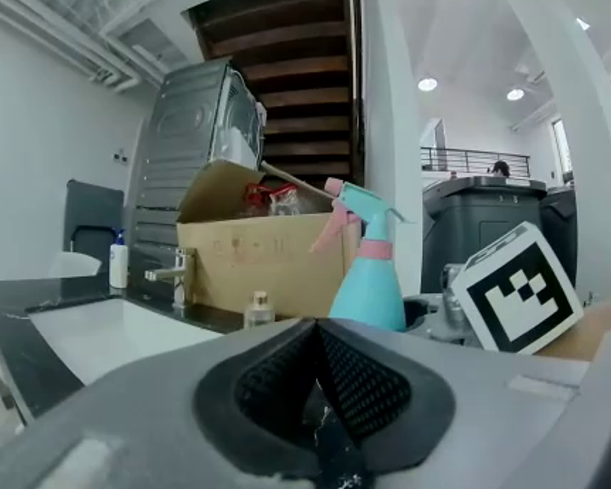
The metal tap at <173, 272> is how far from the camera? 519 millimeters
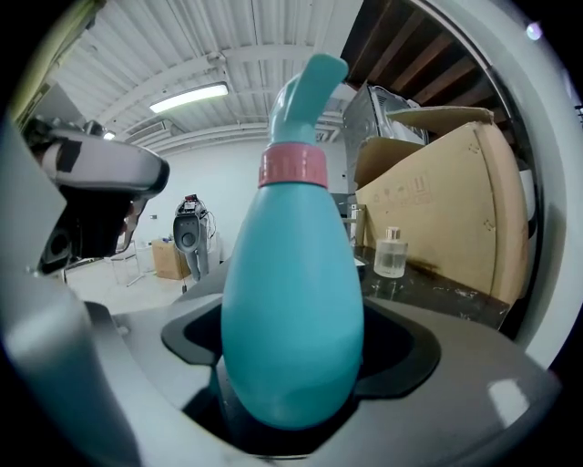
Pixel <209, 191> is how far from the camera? 2402 millimeters
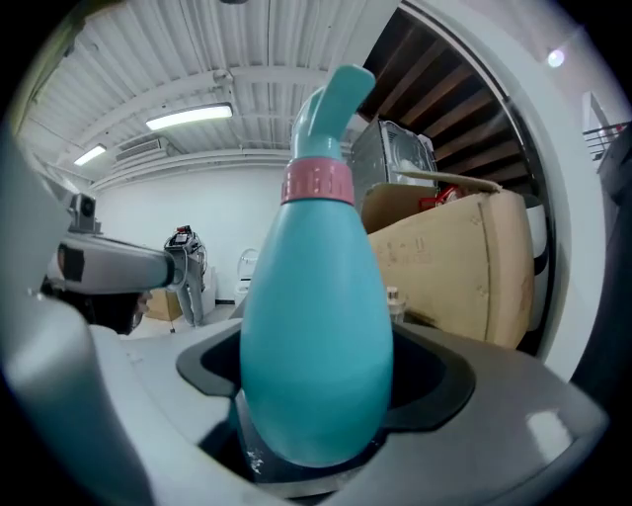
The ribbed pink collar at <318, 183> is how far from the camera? 65 millimeters
